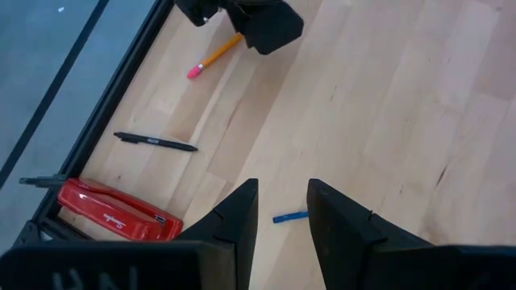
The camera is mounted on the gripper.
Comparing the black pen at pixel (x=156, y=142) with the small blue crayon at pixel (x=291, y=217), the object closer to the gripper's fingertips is the small blue crayon.
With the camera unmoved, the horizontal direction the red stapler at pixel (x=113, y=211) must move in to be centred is right.
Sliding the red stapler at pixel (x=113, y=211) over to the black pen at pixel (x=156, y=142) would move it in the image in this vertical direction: up.
